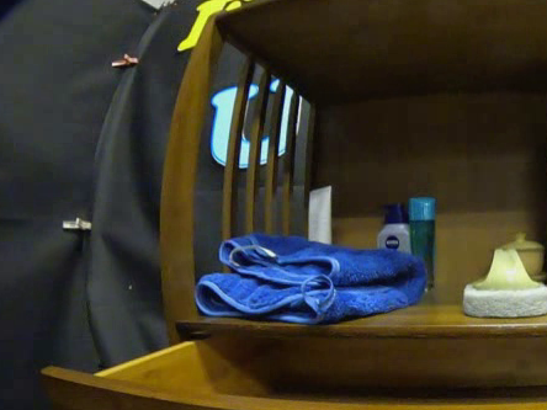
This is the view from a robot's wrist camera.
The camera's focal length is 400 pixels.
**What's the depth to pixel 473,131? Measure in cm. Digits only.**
57.9

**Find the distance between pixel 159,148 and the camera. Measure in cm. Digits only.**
130.0

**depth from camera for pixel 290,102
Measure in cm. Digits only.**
63.3

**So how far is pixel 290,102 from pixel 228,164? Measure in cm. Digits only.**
21.2

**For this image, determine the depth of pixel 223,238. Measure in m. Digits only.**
0.455

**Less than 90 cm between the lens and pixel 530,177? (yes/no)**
yes

